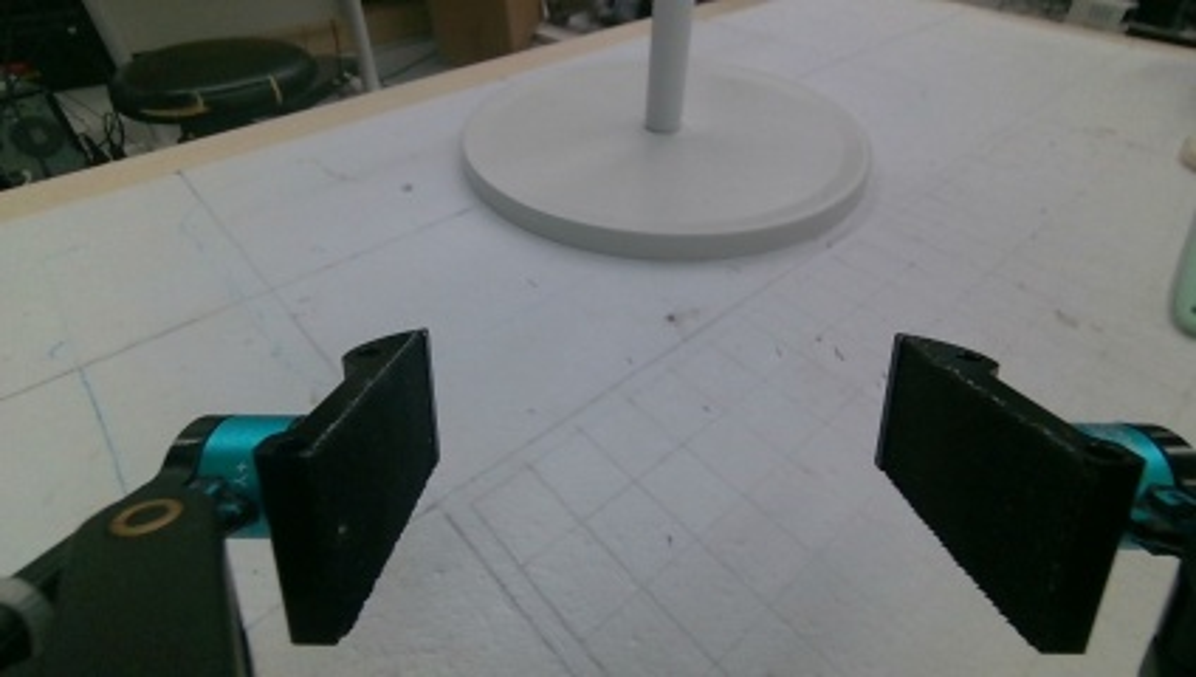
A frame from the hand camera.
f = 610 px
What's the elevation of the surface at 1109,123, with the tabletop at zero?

0.0 cm

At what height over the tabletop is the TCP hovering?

6.6 cm

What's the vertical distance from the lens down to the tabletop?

14.7 cm

